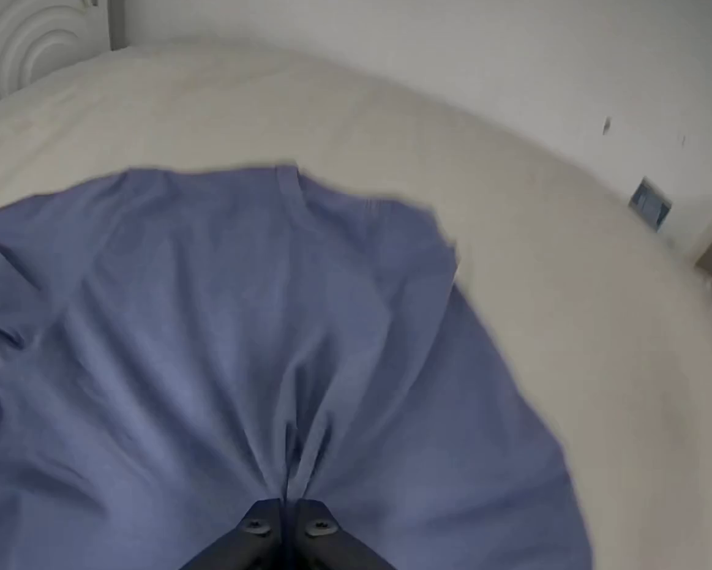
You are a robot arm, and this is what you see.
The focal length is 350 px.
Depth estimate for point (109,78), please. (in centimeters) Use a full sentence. Point (109,78) is at a depth of 49.1 cm.
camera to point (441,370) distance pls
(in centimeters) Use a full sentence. In camera coordinates, point (441,370) has a depth of 21.3 cm.
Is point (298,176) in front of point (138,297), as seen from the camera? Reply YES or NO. NO.
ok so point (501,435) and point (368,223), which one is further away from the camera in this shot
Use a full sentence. Of point (501,435) and point (368,223), the camera is farther from point (368,223).
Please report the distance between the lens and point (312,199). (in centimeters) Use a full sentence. Judging by eye, point (312,199) is 29.9 cm from the camera.
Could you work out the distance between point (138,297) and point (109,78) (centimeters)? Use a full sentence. From point (138,297) to point (109,78) it is 62.1 cm.
